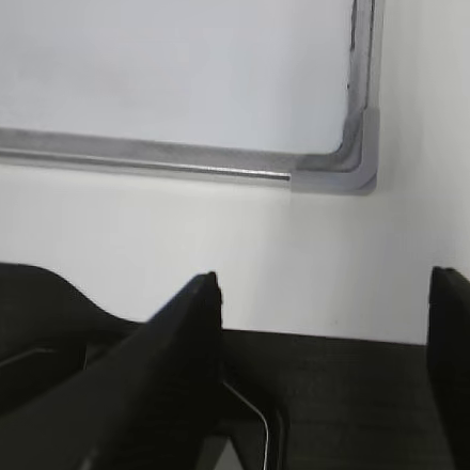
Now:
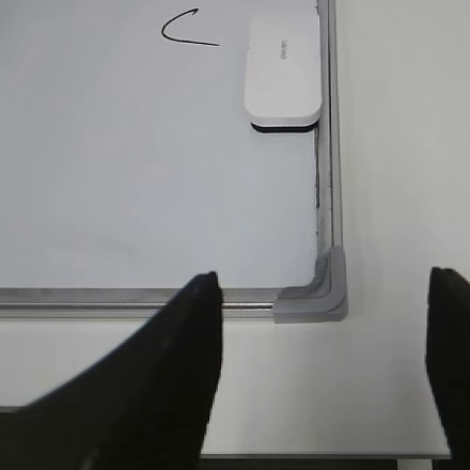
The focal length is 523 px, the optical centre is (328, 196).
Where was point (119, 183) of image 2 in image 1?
out of view
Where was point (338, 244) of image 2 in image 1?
[372, 104]
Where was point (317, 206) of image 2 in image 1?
[352, 48]
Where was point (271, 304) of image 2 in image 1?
[289, 175]
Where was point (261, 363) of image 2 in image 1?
[274, 237]
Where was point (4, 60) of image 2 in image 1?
out of view
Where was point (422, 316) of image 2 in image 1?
[462, 198]
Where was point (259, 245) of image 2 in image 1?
[275, 95]
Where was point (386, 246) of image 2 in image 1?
[431, 107]
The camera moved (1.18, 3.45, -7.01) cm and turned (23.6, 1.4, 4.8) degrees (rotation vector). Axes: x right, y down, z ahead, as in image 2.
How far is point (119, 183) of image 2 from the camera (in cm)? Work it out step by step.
Same point in image 1: out of view, so can't triangulate
Depth by eye ≈ 39.0 cm
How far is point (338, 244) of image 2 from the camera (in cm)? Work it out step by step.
Same point in image 1: (372, 104)
Lens distortion: small
Corrected for the turn = (372, 104) rotated by (-23.6, -1.4, -4.8) degrees = (361, 320)
Shift in y = 320 − 244 = 76 px
Pixels from centre = 320 − 196 = 124 px
Depth = (focal length × move down − pixels from centre × move ahead) / shift = (523 × 3.45 − 124 × (-7.01)) / 76 = (1804.35 − (-869.24)) / 76 = 2673.59 / 76 = 35.2 cm
